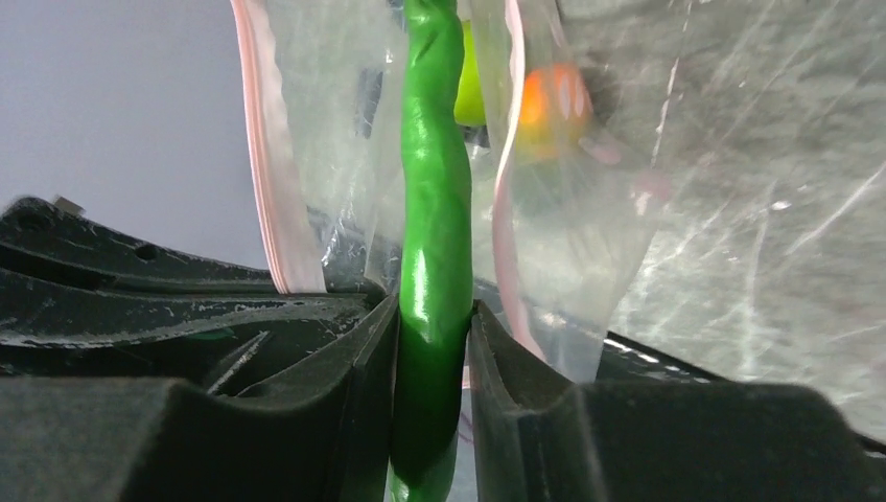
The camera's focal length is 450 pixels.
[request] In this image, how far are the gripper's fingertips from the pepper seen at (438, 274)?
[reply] 3.0 centimetres.
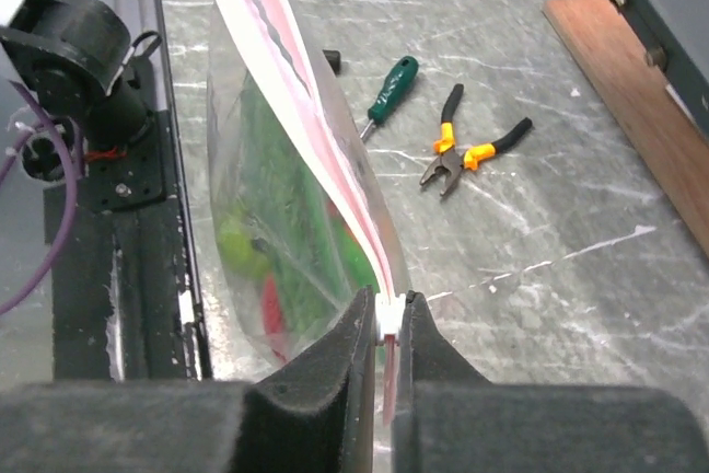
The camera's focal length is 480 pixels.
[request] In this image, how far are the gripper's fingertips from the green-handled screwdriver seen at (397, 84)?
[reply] 40.9 centimetres.
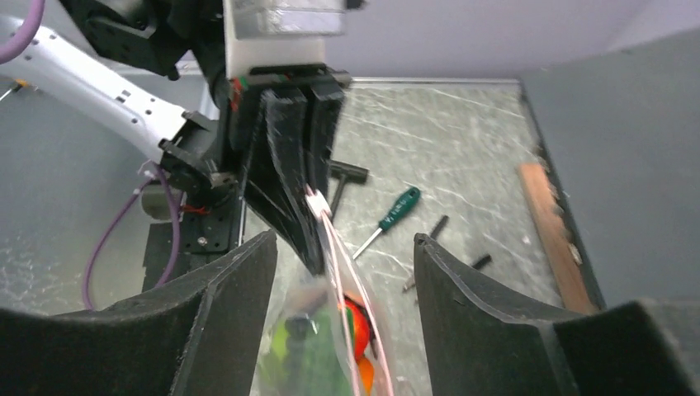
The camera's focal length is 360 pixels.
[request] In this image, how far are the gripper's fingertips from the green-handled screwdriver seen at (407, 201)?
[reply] 40.9 centimetres.
